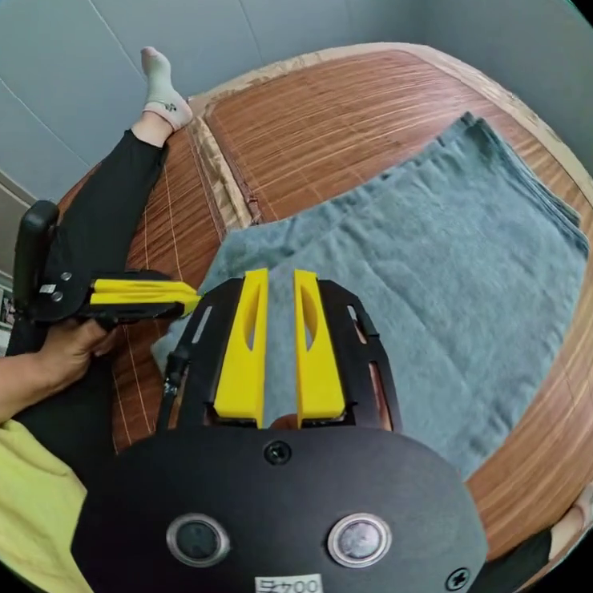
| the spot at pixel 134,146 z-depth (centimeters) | 27.9 |
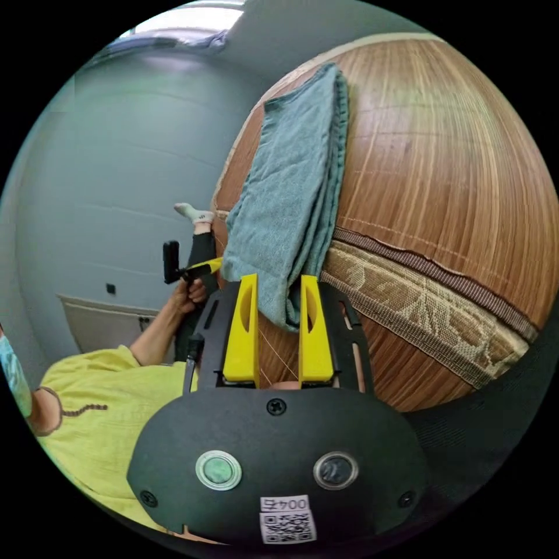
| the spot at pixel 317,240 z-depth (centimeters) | 15.4 |
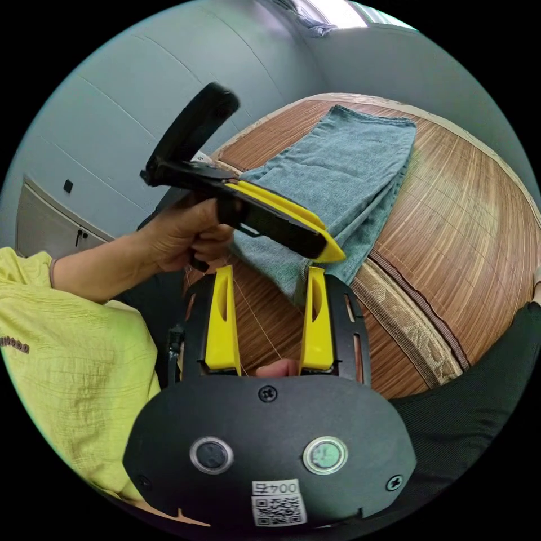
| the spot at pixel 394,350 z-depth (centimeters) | 12.3 |
